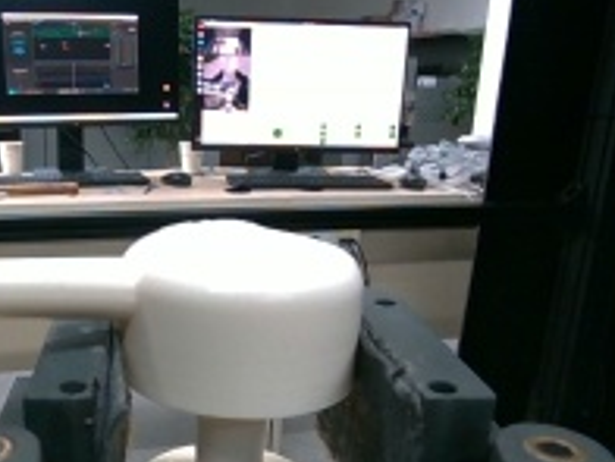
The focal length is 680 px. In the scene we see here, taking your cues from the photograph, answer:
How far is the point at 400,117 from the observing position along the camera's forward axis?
1.954m

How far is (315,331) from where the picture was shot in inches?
3.32

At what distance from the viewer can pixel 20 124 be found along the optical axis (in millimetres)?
1720

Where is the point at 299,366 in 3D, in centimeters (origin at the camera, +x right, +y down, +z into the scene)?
(-0.1, 1.7, 8.4)

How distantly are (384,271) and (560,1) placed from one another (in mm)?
710

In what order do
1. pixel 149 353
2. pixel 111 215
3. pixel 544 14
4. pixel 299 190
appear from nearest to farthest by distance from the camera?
pixel 149 353
pixel 111 215
pixel 544 14
pixel 299 190

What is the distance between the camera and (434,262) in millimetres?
1816

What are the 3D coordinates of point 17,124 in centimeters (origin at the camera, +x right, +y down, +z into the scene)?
(-76.2, -28.6, 171.6)

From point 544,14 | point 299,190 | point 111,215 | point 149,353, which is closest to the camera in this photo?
point 149,353

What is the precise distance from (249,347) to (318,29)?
183.1cm

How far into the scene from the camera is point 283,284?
3.24 inches

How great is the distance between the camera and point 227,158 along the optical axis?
1879 millimetres

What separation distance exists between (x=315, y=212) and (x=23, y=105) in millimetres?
945

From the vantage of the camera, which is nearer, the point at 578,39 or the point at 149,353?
the point at 149,353

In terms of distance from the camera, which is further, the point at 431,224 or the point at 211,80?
the point at 211,80

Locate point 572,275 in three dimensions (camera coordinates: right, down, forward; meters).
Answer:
(0.491, 0.088, 1.409)

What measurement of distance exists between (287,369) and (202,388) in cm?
1.1

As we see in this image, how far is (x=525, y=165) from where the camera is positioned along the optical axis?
1.385m

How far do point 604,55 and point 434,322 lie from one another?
766 mm

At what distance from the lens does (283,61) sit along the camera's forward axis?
1826 millimetres

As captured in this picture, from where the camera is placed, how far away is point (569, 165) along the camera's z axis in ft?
4.610

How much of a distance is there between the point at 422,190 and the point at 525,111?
1.548 feet

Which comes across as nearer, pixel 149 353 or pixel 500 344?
pixel 149 353
